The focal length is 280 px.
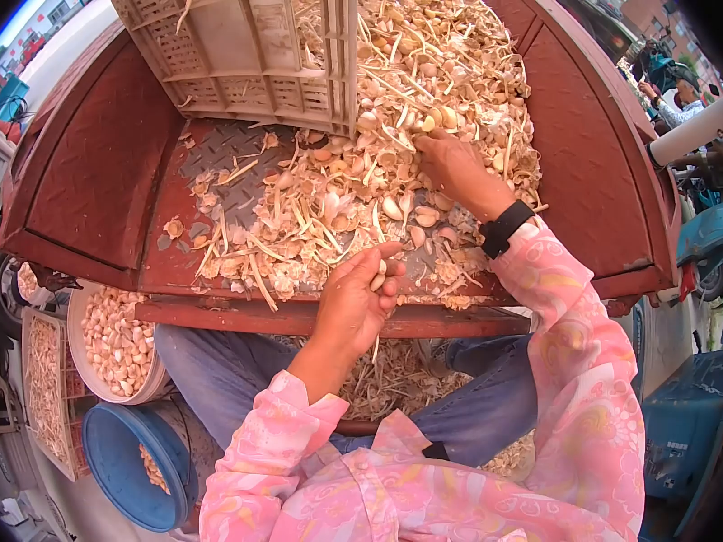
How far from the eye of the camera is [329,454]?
0.32 meters

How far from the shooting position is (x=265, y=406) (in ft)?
0.76

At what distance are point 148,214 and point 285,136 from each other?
240 mm

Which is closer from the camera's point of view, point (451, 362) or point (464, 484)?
point (464, 484)

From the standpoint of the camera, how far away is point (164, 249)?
317 mm

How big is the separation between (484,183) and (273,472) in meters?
0.38

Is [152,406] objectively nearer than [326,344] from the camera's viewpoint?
No

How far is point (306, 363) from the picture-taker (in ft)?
0.78

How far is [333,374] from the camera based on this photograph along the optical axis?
9.34 inches

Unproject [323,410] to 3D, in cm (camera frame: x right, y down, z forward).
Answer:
(-3.4, 12.9, 23.1)

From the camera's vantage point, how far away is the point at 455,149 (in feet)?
0.96

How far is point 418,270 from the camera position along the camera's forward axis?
1.161 feet

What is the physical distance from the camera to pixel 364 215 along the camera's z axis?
0.35 m

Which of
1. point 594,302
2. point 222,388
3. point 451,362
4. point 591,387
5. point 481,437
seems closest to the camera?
point 591,387

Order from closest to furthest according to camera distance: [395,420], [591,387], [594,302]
[591,387], [594,302], [395,420]

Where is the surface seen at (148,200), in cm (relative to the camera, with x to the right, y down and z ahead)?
(-30.2, -10.5, 30.1)

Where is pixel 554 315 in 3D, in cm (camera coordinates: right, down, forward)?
(18.9, 4.2, 22.0)

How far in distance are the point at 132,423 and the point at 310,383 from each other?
1.316 feet

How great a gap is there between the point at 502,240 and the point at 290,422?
0.917 ft

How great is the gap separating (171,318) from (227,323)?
84 millimetres

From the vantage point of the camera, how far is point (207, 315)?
0.31 metres

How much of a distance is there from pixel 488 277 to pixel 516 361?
12.9cm

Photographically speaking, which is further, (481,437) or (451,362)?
(451,362)
